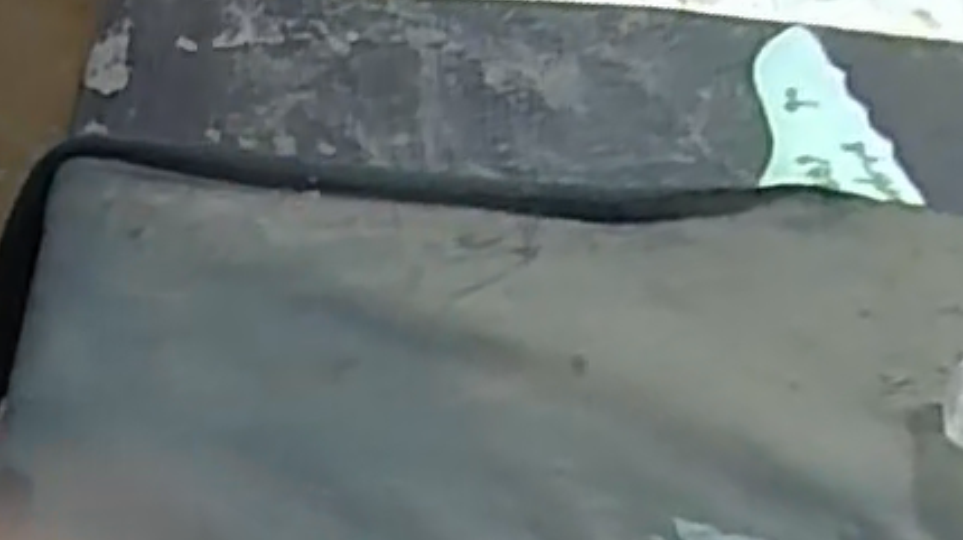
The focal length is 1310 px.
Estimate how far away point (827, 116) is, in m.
0.455
